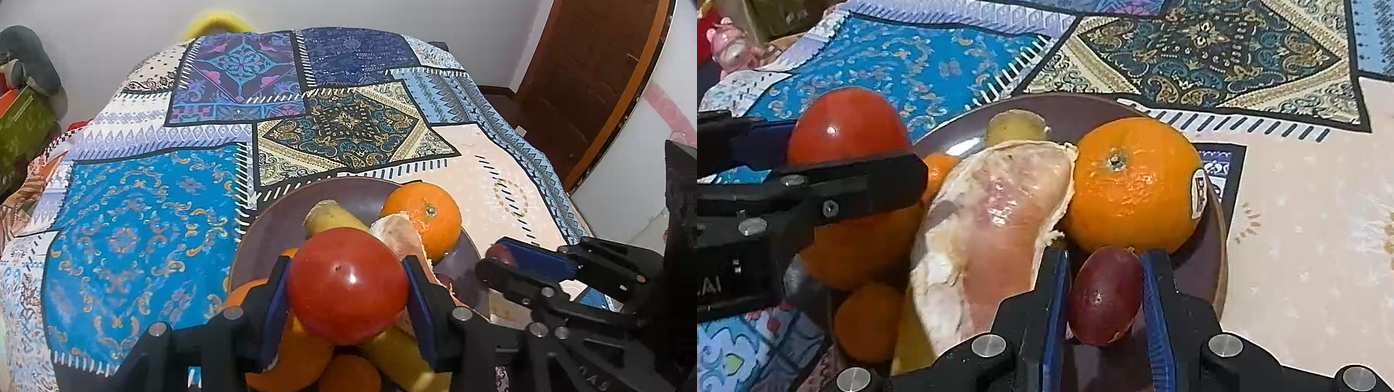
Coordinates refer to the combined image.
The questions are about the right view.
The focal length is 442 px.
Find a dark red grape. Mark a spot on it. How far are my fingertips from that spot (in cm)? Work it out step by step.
Where the fingertips would meet: pixel (1103, 277), depth ≈ 12.9 cm
Dark red grape: pixel (1106, 294), depth ≈ 11.1 cm
Forward = object depth - fingertip depth = 11.1 - 12.9 = -1.8 cm
Right of the fingertips ≈ 0.1 cm
Down from the fingertips ≈ -0.1 cm
Straight-line distance = √(forward² + right² + down²) = √((-1.8)² + 0.1² + (-0.1)²) = 1.8 cm
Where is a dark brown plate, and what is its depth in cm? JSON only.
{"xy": [1210, 263], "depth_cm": 17.3}
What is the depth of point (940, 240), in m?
0.142
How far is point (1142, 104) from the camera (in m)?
0.278
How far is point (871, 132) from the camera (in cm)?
13.5
